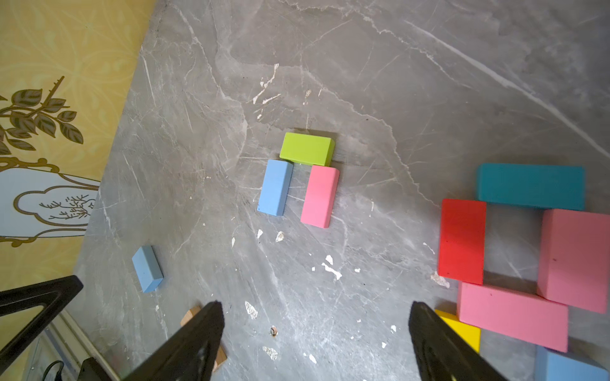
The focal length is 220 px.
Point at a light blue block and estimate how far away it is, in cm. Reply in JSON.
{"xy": [149, 273], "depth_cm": 30.8}
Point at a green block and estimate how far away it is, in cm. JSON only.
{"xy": [308, 150], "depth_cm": 23.8}
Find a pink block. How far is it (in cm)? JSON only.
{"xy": [515, 314], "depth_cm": 15.2}
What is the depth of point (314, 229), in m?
0.24
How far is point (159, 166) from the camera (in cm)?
35.7
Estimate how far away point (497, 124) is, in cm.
18.4
